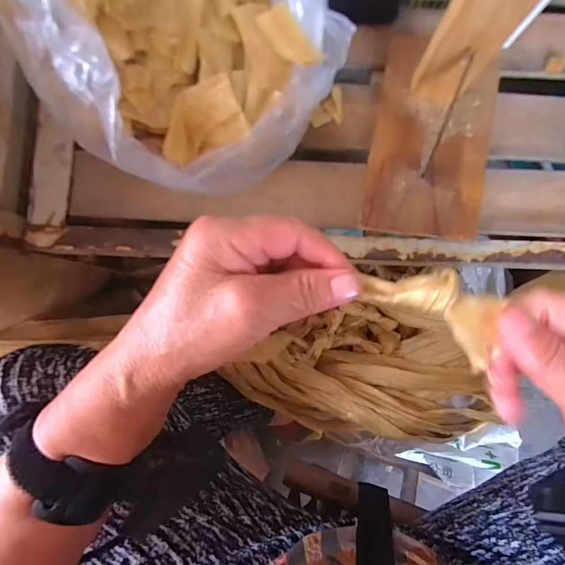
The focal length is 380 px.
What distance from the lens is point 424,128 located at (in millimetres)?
320

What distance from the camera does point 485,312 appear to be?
16.8 cm

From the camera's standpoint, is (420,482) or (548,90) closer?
(548,90)

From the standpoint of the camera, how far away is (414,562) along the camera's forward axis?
0.298 m

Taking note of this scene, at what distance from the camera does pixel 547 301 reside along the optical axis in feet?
0.525

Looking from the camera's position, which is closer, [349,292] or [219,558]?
[349,292]

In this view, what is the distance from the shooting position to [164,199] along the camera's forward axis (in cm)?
36.0

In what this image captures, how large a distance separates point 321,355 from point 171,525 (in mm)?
230

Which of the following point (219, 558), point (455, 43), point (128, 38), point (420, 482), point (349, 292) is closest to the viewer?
point (349, 292)

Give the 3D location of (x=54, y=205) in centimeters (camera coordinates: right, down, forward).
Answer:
(-18.7, -6.5, 36.4)

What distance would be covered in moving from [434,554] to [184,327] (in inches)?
12.00

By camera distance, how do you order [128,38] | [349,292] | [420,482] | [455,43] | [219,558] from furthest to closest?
1. [420,482]
2. [219,558]
3. [128,38]
4. [455,43]
5. [349,292]

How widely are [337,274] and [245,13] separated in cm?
23.1

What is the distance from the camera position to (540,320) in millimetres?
160

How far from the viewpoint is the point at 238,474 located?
399 mm

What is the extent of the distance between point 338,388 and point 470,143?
298 mm

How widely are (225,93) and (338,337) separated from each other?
1.021 ft

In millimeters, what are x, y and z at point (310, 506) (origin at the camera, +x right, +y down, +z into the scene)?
(37, 259, 437)

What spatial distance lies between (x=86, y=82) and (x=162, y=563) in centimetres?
36.6

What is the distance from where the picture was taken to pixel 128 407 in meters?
0.194

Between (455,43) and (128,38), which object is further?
(128,38)

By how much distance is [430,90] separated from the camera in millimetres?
297

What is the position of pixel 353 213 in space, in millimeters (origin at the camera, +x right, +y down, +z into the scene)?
(65, -61, 331)
